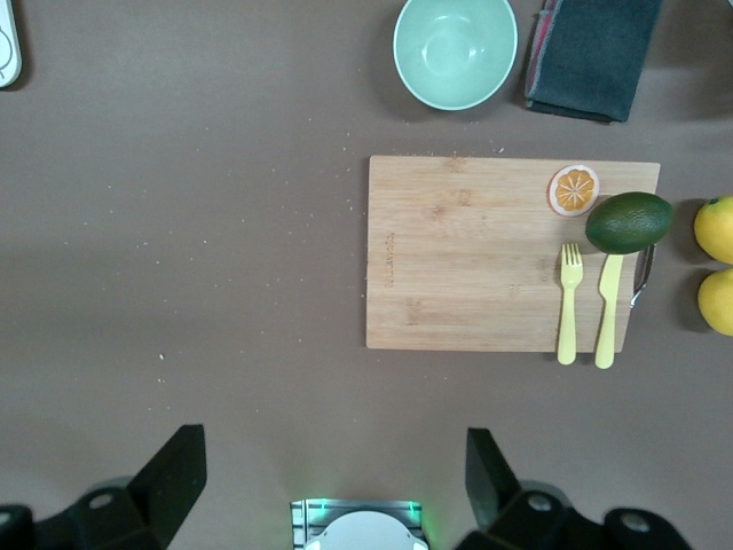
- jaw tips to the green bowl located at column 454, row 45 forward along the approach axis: 13.0 inches
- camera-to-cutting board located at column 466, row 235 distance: 20.4 inches
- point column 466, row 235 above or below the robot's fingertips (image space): Above
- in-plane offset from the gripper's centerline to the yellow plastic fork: 9.9 inches right, 1.1 inches up
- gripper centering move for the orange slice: 9.7 inches right, 4.7 inches up
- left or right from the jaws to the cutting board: Right
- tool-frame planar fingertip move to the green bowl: 4.0 inches right, 10.5 inches up
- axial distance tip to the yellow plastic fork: 14.1 inches
